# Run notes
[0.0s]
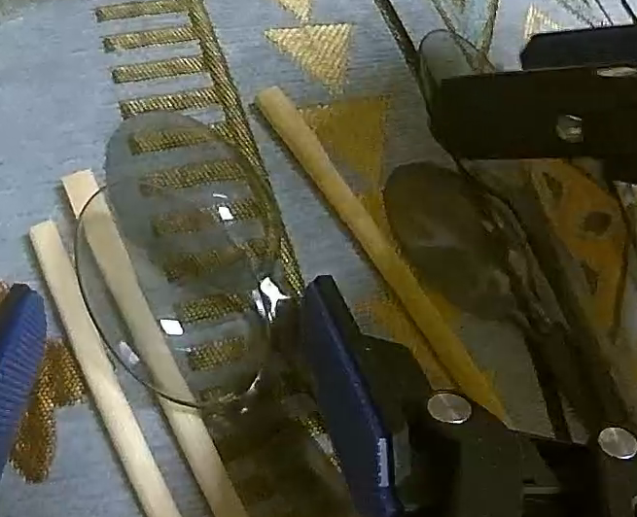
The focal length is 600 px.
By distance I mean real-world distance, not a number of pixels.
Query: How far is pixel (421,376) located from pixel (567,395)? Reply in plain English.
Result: roughly 8.4 centimetres
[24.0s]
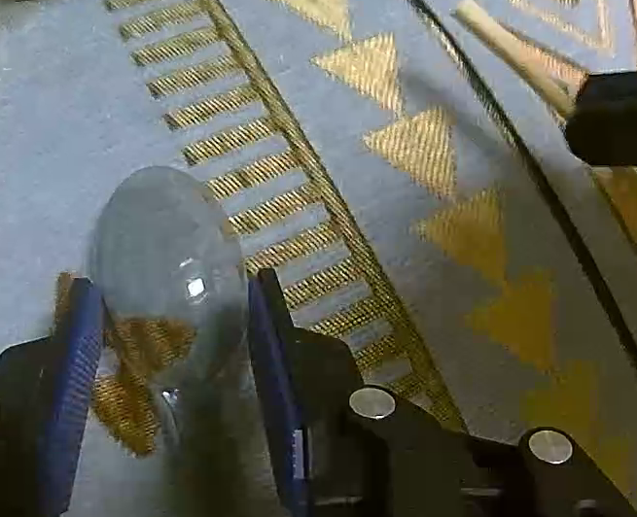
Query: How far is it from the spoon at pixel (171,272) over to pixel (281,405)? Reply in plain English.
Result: approx 5.4 centimetres
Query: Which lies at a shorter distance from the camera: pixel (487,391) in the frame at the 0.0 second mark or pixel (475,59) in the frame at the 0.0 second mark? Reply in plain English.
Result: Pixel (487,391) in the frame at the 0.0 second mark, it seems.
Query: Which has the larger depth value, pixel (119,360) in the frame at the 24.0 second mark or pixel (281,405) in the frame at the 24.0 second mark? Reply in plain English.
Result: Pixel (119,360) in the frame at the 24.0 second mark is deeper.
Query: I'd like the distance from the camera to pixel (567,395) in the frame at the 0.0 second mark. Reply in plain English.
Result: I'd say 16.0 centimetres.
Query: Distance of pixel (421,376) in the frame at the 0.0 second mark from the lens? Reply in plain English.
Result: It's roughly 9.9 centimetres from the lens.
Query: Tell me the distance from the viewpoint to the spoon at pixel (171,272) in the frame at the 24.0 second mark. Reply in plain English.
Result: About 13.4 centimetres from the camera.
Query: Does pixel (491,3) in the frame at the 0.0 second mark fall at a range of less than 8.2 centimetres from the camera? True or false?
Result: false
